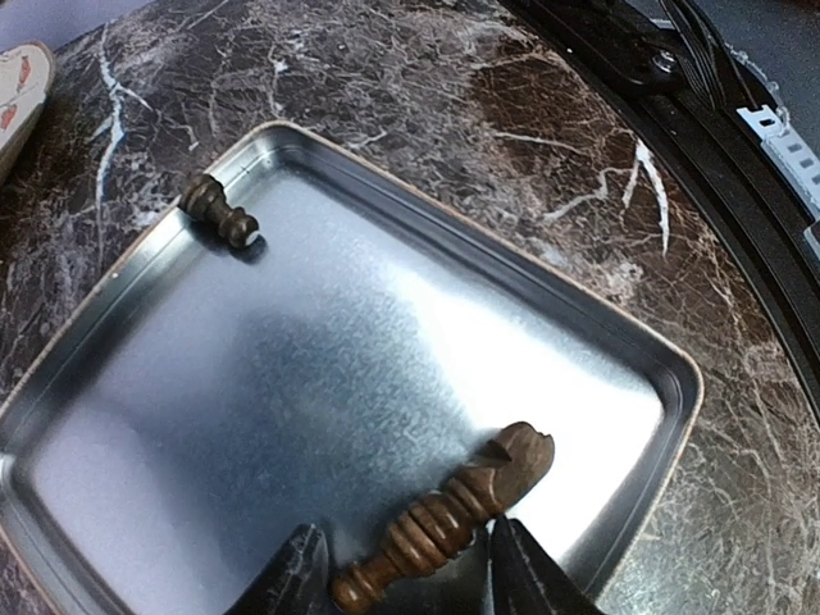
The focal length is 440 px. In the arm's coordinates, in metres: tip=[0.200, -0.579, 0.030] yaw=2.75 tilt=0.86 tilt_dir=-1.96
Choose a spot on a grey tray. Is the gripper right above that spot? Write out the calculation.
Grey tray: at (228, 397)
Spot straight below the gripper: (409, 542)
Error right in the image ~ -0.051 m
Error up in the image ~ 0.037 m
Image right, in the arm's axes = (cos(yaw), sin(yaw)) = (cos(2.75), sin(2.75)) = (-0.924, 0.382)
Image up, in the arm's axes = (-sin(yaw), cos(yaw)) = (-0.382, -0.924)
Move = error right * image right + error up * image up = -0.051 * (-0.924, 0.382) + 0.037 * (-0.382, -0.924) = (0.033, -0.054) m
New position = tip + move = (0.200, -0.579) + (0.033, -0.054) = (0.233, -0.633) m
Length of the move = sqrt(0.033**2 + (-0.054)**2) = 0.063 m
Lined up (within 0.02 m)? 0.063 >= 0.02, so no
